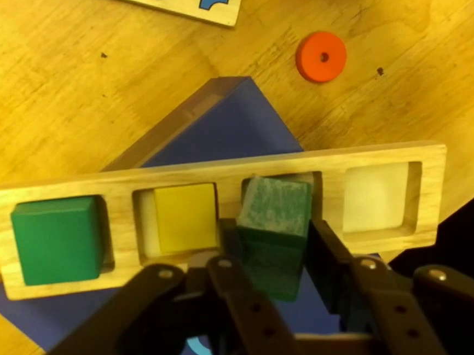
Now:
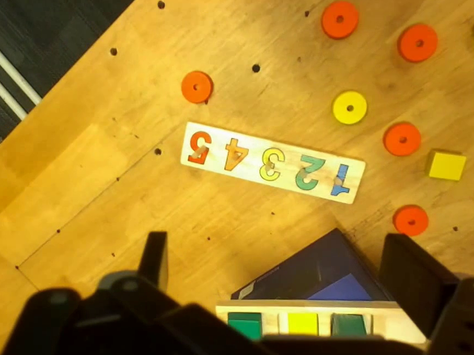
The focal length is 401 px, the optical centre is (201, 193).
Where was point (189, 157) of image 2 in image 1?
out of view
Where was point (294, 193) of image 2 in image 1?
[138, 10]
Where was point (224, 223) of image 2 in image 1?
[14, 79]
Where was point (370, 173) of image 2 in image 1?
out of view
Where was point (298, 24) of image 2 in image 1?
out of view
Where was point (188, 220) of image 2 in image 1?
out of view
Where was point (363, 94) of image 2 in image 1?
out of view
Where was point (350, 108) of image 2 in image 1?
out of view
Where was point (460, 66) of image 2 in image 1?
out of view
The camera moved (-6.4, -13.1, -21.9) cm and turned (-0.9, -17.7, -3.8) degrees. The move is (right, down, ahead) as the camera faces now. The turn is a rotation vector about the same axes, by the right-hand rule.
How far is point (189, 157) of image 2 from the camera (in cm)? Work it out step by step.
Match in image 1: out of view, so can't triangulate
Depth ≈ 50.3 cm
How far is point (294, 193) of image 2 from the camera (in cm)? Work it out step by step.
Match in image 1: (138, 10)
Lens distortion: small
Without the rotation = (138, 10) rotated by (0.9, 17.7, 3.8) degrees = (275, 2)
Parallax in y = 2 − 193 = -191 px
Pixels from centre = 2 − 193 = -191 px
Depth = (focal length × move down − pixels from centre × move ahead) ÷ parallax = (401 × (-13.1) − (-191) × (-21.9)) ÷ (-191) = (-5253.1 − 4182.9) ÷ (-191) = -9436 ÷ (-191) = 49.4 cm
